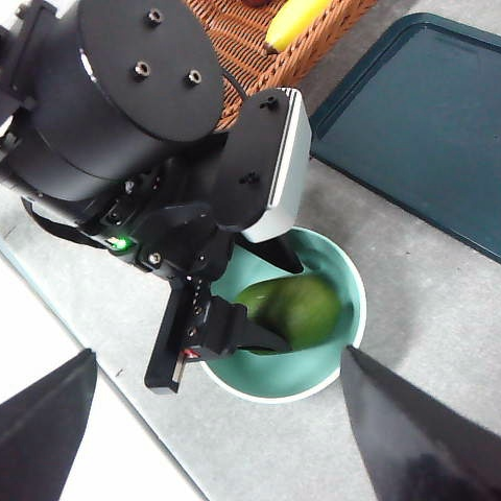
end effector tip to the teal bowl at x=283, y=378 distance (cm):
21.6
